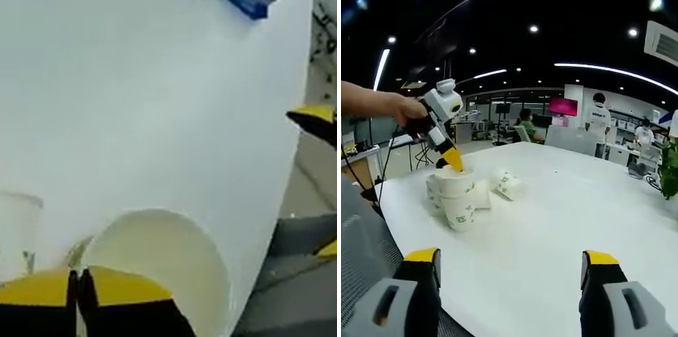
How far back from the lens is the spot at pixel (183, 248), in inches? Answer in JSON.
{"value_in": 6.1}

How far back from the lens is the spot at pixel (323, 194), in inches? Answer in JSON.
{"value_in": 89.6}

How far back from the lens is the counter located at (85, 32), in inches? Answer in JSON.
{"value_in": 14.2}

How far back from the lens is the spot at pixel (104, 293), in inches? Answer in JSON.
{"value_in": 3.5}

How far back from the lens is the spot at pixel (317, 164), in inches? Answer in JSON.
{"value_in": 95.1}

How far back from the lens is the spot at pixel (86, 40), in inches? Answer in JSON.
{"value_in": 14.0}

